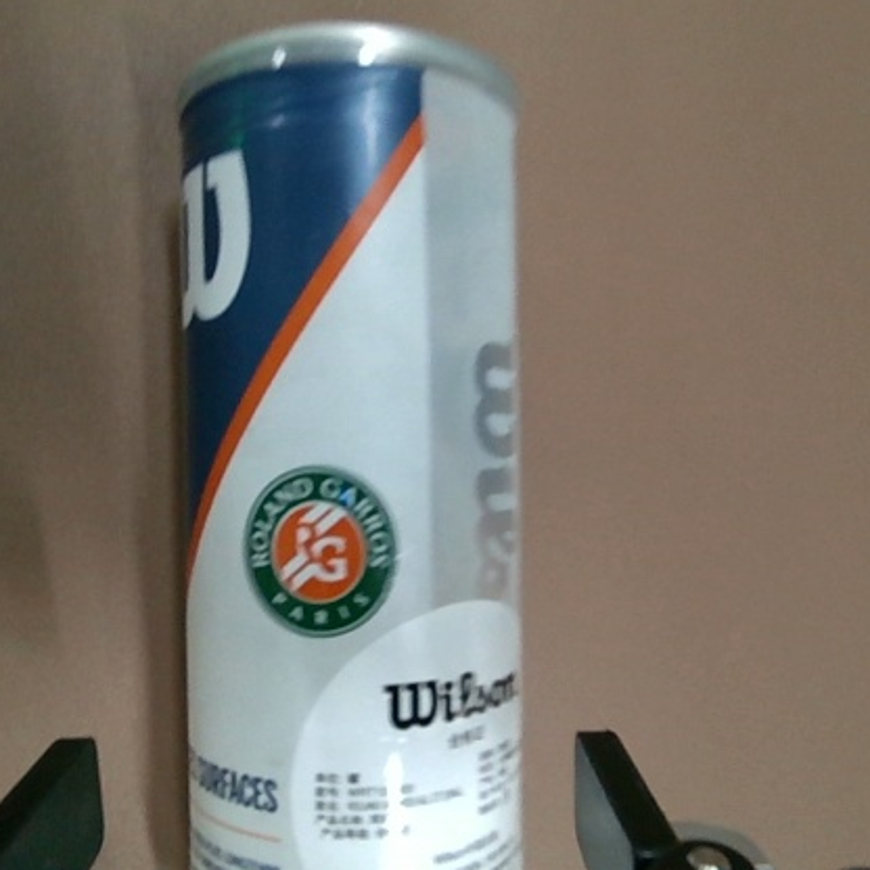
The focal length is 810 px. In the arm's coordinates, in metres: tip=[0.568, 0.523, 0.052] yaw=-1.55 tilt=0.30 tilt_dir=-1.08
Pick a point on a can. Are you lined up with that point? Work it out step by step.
Can: pixel (350, 212)
Spot straight below the gripper: (340, 762)
Offset right in the picture ≈ -0.001 m
Offset up in the picture ≈ 0.106 m
Picture right, in the arm's axes = (cos(yaw), sin(yaw)) = (cos(-1.55), sin(-1.55)) = (0.021, -1.000)
Picture up, in the arm's axes = (-sin(yaw), cos(yaw)) = (1.000, 0.021)
Move = offset right × picture right + offset up × picture up = -0.001 × (0.021, -1.000) + 0.106 × (1.000, 0.021) = (0.106, 0.003) m
New position = tip + move = (0.568, 0.523) + (0.106, 0.003) = (0.674, 0.526) m
Length of the move = √(0.106² + 0.003²) = 0.106 m
Lined up (within 0.02 m)? 0.106 ≥ 0.02, so no
